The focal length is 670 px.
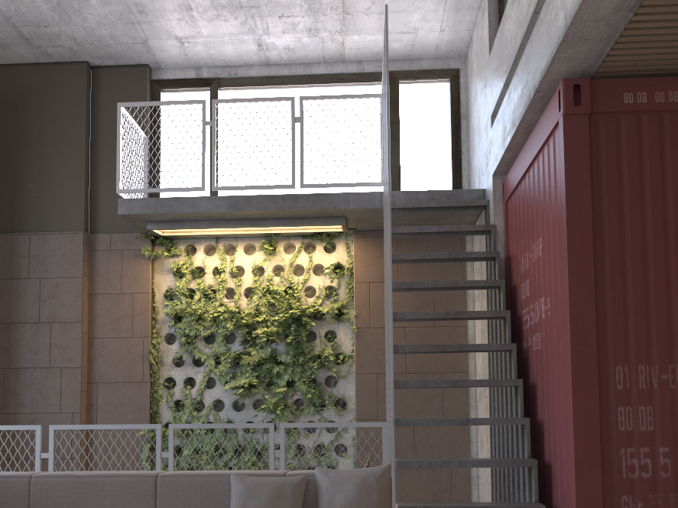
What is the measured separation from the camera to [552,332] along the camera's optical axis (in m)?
4.64

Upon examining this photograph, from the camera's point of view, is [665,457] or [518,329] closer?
[665,457]

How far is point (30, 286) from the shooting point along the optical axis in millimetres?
7506

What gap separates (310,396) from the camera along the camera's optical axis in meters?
7.12

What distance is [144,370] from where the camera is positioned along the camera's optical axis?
7.35 metres

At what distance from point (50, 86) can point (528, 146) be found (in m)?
5.55

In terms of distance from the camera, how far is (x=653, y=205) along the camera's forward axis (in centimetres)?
436

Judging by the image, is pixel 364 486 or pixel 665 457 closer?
pixel 364 486

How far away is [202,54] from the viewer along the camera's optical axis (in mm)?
8020

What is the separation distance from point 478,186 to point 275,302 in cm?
251

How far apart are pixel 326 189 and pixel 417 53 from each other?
6.01 ft

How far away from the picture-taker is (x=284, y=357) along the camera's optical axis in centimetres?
737

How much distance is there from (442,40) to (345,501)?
609cm

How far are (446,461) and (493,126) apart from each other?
127 inches

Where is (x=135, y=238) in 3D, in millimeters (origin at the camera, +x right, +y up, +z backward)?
(-2240, 161, -7499)

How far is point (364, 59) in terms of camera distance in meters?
8.18

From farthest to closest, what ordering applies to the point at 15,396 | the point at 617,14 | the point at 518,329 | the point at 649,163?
the point at 15,396
the point at 518,329
the point at 649,163
the point at 617,14

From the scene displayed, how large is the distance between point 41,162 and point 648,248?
21.2ft

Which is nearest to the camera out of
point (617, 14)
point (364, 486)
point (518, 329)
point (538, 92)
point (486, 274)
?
point (364, 486)

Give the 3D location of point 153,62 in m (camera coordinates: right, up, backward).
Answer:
(-2.14, 2.17, -8.16)

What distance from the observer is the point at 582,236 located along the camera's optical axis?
14.1 feet

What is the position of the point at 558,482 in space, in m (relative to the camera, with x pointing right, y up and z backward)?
(1.49, -1.54, -4.37)

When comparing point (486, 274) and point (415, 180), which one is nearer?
point (486, 274)
